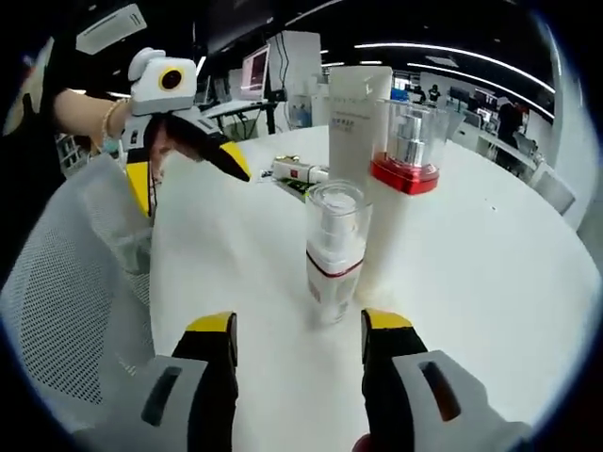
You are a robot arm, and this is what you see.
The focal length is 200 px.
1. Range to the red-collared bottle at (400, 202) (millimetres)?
The red-collared bottle at (400, 202) sits about 100 mm away.
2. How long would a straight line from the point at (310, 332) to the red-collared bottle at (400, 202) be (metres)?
I'd say 0.128 m.
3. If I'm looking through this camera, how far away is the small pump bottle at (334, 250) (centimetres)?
Its depth is about 9.8 cm.
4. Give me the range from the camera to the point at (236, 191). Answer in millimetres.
359 mm, roughly.
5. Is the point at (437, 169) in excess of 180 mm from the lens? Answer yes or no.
no
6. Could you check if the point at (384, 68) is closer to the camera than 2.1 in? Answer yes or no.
no
